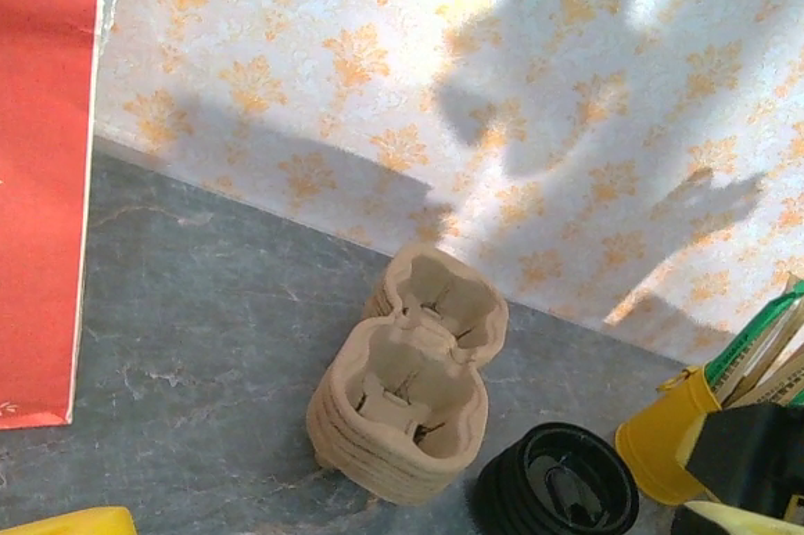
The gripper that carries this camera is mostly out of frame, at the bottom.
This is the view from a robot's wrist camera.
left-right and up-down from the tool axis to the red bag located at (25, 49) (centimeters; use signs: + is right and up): (-11.4, 7.8)
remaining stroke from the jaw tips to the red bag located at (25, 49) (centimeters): 11.4
